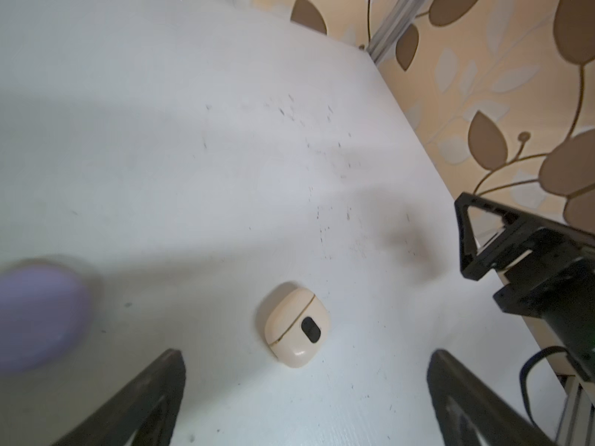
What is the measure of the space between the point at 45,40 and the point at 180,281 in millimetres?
228

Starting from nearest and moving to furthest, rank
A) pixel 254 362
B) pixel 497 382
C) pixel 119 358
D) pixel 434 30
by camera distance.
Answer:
1. pixel 119 358
2. pixel 254 362
3. pixel 497 382
4. pixel 434 30

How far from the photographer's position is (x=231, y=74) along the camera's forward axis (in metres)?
0.31

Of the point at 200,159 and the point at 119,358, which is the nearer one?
the point at 119,358

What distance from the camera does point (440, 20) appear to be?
1.656ft

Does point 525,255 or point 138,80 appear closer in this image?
point 525,255

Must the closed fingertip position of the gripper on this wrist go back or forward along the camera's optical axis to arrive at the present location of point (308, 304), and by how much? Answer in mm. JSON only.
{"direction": "forward", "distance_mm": 110}

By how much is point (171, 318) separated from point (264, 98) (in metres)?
0.26

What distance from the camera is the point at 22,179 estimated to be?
17.0 centimetres

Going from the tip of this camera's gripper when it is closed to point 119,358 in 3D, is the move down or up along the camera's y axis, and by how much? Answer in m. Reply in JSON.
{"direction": "down", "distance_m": 0.025}

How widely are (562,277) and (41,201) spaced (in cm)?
35.4

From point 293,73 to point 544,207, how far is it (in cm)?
47.1

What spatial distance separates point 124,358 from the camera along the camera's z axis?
15.4cm

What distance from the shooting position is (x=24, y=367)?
0.424 feet

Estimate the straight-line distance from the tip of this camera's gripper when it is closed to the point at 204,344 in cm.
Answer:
11.0

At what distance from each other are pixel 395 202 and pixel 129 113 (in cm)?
32.8

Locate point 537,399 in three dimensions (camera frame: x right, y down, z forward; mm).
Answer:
(326, 224, 324)

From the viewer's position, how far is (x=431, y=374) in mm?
91

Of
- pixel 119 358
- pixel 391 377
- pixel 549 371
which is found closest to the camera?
pixel 119 358

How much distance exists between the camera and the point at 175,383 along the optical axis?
9.1 cm

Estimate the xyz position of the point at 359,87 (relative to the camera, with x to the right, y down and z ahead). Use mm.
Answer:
(119, -243, 471)

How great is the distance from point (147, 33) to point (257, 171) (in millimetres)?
188

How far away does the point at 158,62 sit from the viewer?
0.876 feet

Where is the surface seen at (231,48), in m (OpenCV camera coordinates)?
(-0.088, -0.219, 0.336)

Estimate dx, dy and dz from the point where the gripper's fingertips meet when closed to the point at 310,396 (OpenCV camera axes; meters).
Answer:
(0.007, 0.075, 0.100)

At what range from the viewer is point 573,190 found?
379 mm

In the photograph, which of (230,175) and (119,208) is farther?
(230,175)
